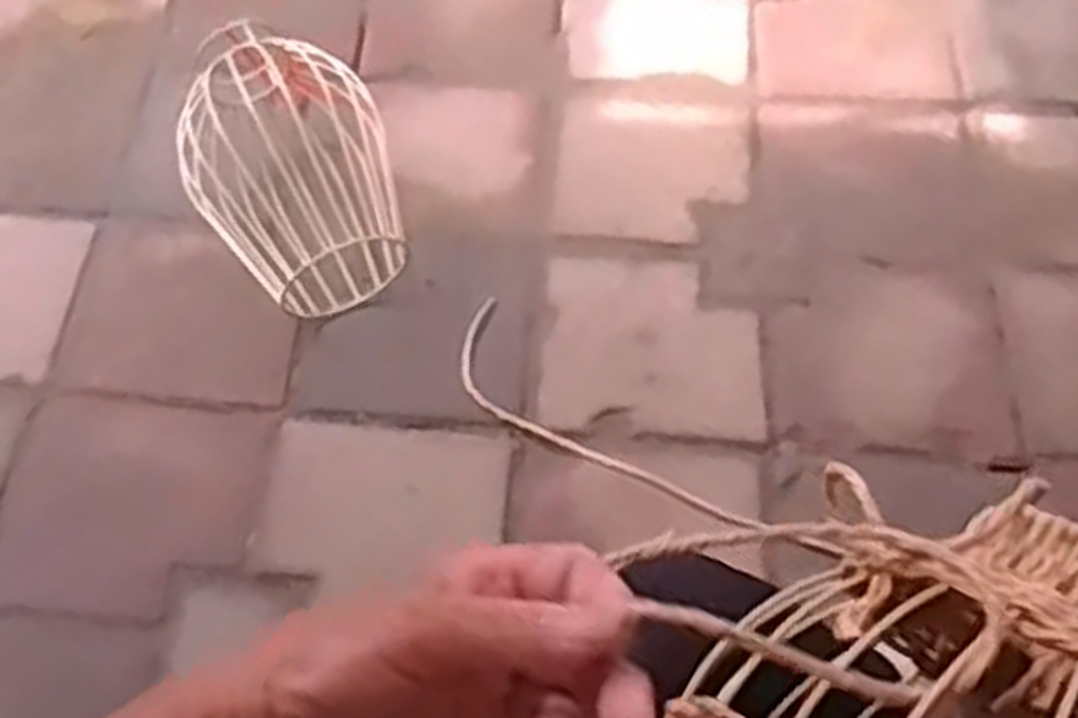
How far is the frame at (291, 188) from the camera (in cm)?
112.9
